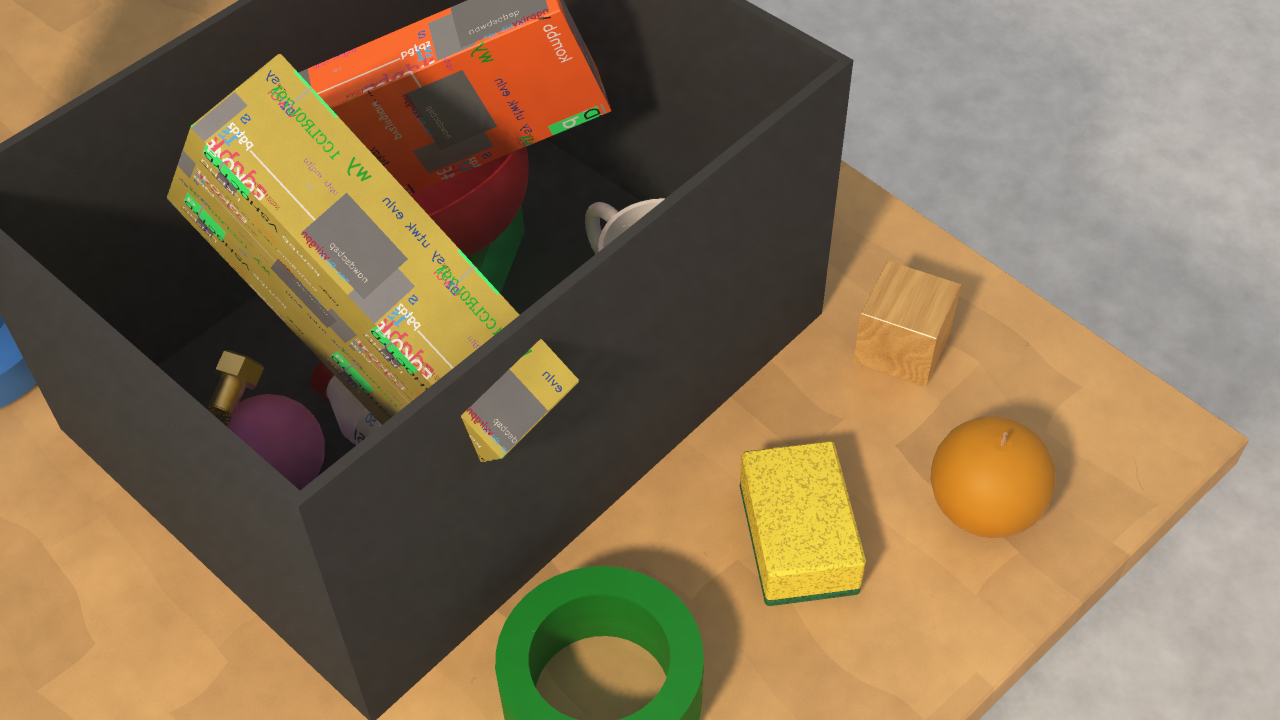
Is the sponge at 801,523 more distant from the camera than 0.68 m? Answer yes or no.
yes
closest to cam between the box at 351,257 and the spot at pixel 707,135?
the box at 351,257
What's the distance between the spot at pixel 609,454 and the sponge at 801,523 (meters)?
0.118 m
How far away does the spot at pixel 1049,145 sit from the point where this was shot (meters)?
2.326 m
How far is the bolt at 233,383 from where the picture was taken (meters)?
0.898 m
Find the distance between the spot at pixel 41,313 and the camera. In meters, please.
0.812 m
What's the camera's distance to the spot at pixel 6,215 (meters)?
0.849 m
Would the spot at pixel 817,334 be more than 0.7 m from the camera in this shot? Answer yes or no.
yes
